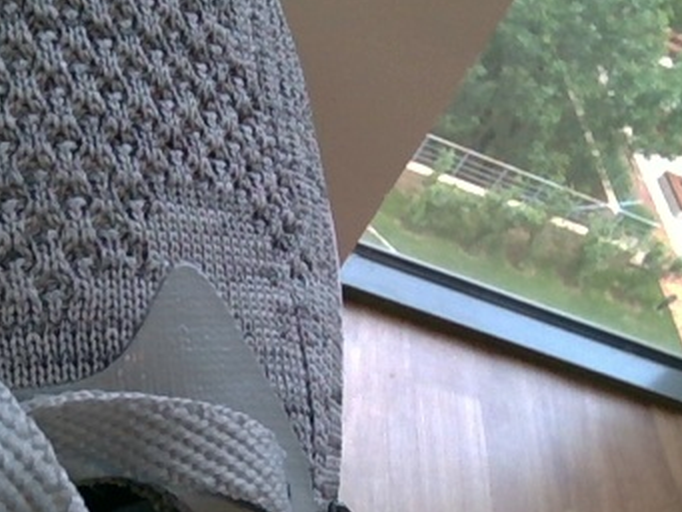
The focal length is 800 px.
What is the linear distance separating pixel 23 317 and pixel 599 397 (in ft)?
3.49

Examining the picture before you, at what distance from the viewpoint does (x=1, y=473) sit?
0.06 metres

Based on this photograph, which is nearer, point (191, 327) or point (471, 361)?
point (191, 327)

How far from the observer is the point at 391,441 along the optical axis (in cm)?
82.8

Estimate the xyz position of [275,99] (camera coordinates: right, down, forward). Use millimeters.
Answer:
(-9, -20, 104)

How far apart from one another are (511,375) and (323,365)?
949 millimetres

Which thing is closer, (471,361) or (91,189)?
(91,189)

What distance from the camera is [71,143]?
0.09 metres

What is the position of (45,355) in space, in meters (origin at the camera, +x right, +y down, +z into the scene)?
(-0.029, 0.010, 0.076)

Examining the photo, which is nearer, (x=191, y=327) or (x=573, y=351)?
(x=191, y=327)

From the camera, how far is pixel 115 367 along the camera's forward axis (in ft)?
0.25

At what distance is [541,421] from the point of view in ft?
3.17

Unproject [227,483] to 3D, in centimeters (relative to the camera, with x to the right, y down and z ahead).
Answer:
(-1.0, 2.1, 7.1)

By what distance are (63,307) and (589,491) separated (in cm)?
92.6

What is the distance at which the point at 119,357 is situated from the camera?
0.08 m

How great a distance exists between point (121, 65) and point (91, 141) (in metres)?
0.01

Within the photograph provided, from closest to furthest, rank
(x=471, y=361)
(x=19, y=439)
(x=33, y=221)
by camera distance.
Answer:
1. (x=19, y=439)
2. (x=33, y=221)
3. (x=471, y=361)

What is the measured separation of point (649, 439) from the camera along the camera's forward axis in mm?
1043

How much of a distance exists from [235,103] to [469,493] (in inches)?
30.96

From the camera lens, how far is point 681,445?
106.8cm

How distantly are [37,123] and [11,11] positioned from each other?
14 mm

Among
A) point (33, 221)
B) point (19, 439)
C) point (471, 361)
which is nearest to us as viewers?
point (19, 439)

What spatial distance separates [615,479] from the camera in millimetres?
949
